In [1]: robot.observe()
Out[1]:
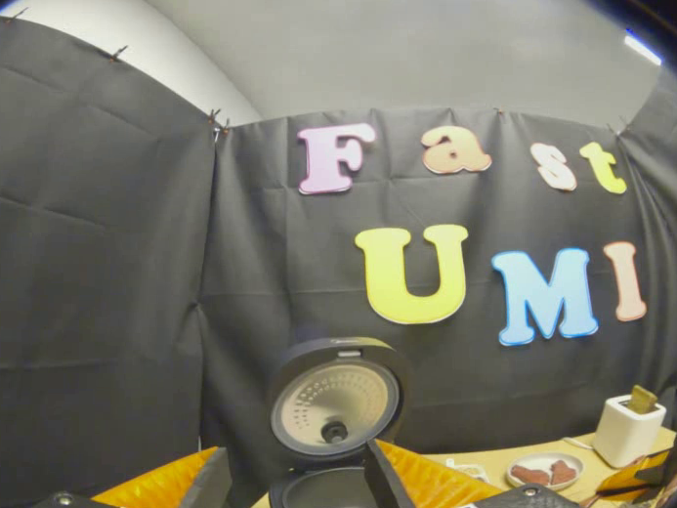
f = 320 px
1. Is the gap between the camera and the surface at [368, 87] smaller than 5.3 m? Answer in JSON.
{"value": true}
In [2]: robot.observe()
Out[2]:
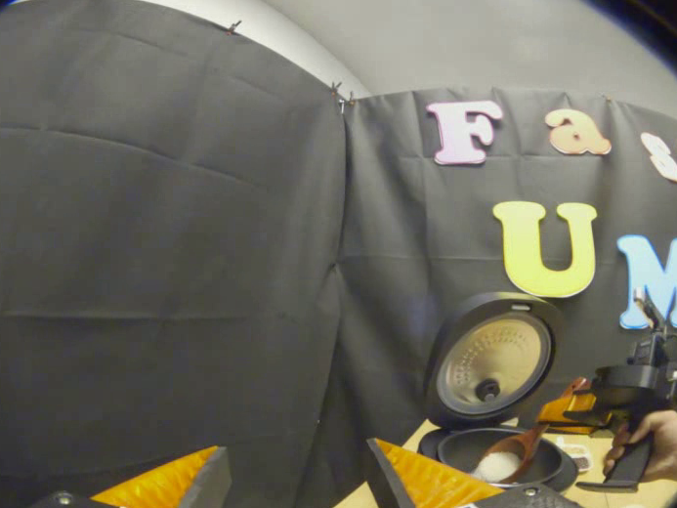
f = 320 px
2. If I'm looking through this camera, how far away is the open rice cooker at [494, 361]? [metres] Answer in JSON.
{"value_m": 0.481}
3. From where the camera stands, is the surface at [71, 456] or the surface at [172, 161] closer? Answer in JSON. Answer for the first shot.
{"value": "surface at [71, 456]"}
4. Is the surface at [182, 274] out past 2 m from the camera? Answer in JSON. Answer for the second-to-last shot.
{"value": false}
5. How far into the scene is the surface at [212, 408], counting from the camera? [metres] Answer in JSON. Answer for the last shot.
{"value_m": 0.632}
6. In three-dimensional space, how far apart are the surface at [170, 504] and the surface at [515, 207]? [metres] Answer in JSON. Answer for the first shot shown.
{"value_m": 1.142}
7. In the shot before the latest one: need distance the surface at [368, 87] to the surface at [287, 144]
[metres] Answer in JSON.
{"value_m": 1.960}
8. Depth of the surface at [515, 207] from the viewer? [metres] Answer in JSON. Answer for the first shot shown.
{"value_m": 0.943}
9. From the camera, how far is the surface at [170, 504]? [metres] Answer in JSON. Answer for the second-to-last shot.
{"value_m": 0.066}
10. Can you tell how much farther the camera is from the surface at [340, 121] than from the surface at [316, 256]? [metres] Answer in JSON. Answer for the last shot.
{"value_m": 0.272}
